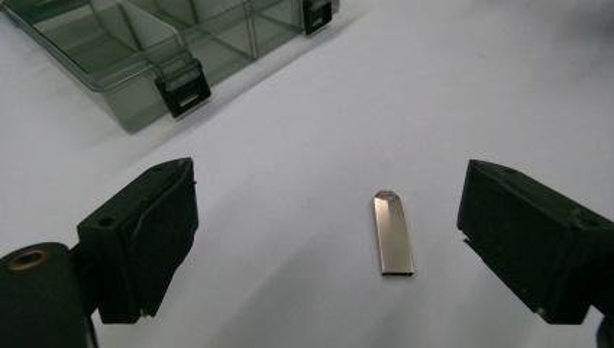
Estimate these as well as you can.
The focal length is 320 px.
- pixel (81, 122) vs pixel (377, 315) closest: Pixel (377, 315)
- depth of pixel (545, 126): 6.8in
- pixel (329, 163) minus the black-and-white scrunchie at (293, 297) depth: Not in the image
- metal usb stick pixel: (394, 232)
